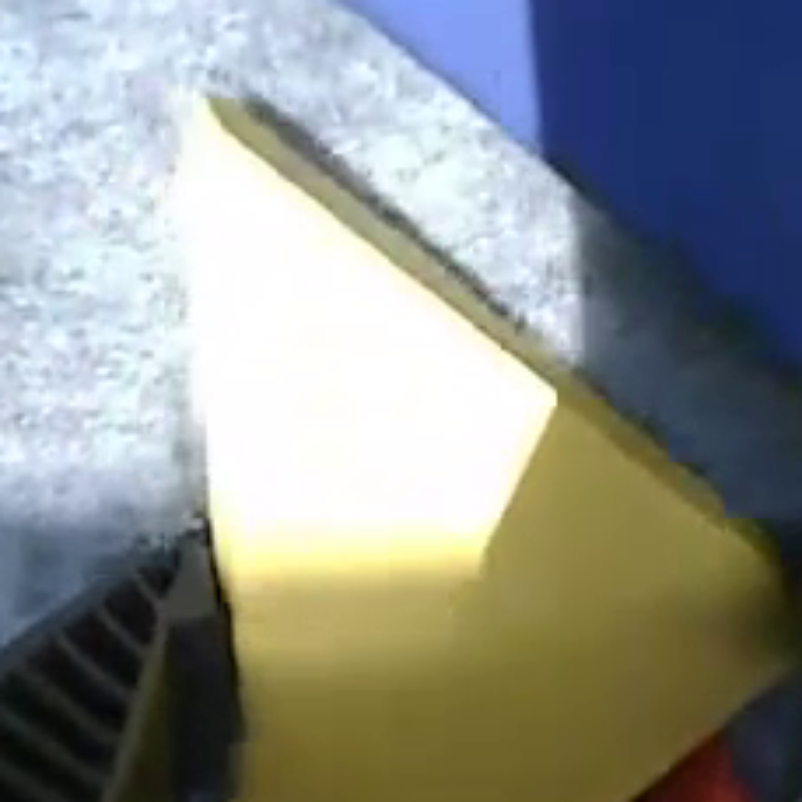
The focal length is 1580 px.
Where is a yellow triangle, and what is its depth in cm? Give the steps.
Position in the image: (499, 611)
Endpoints: (229, 600), (763, 555)
Size in pixels = √((763 − 229)² + (600 − 555)²) = 536 px
Real size ≈ 3.9 cm
Depth = focal length × real size / size in pixels = 1580 × 3.9 / 536 = 11.5 cm
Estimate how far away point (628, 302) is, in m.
0.108
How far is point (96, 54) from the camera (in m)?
0.099
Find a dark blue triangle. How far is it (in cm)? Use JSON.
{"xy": [779, 36], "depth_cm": 9.0}
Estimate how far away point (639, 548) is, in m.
0.115
